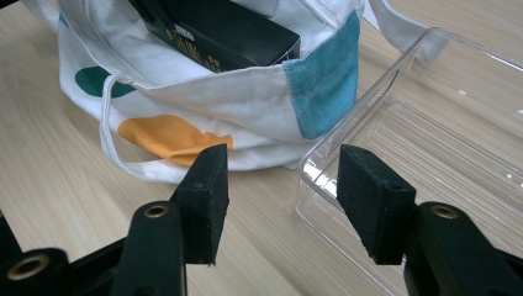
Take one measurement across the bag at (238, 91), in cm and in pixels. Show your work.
Real size ≈ 24.6 cm
Edges: (64, 91), (355, 91)
Size in pixels = 355 - 64 = 291 px
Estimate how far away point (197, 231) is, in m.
0.07
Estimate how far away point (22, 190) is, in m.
0.23
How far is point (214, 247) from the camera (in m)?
0.08
